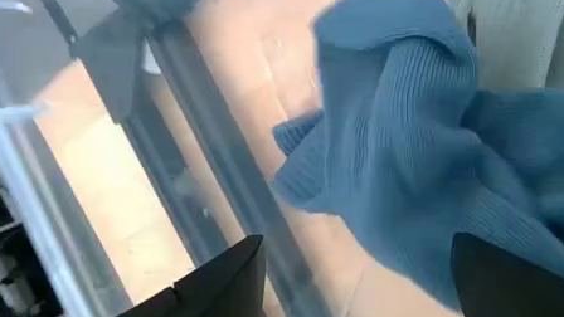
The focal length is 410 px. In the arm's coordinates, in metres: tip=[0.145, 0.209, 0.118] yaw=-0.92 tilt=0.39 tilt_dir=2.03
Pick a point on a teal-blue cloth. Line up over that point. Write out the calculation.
Teal-blue cloth: at (550, 171)
Spot straight below the gripper: (425, 151)
Gap right in the picture ≈ 0.048 m
Gap up in the picture ≈ 0.019 m, after correcting for the viewing angle (in raw pixels, the point is below the landing spot)
Picture right, in the arm's axes = (cos(yaw), sin(yaw)) = (cos(-0.92), sin(-0.92)) = (0.606, -0.796)
Picture up, in the arm's axes = (-sin(yaw), cos(yaw)) = (0.796, 0.606)
Move = gap right × picture right + gap up × picture up = 0.048 × (0.606, -0.796) + 0.019 × (0.796, 0.606) = (0.044, -0.027) m
Target = tip + move = (0.145, 0.209) + (0.044, -0.027) = (0.189, 0.182) m
Distance to move = √(0.044² + (-0.027)²) = 0.052 m
Already lined up (within 0.02 m)? 0.052 ≥ 0.02, so no
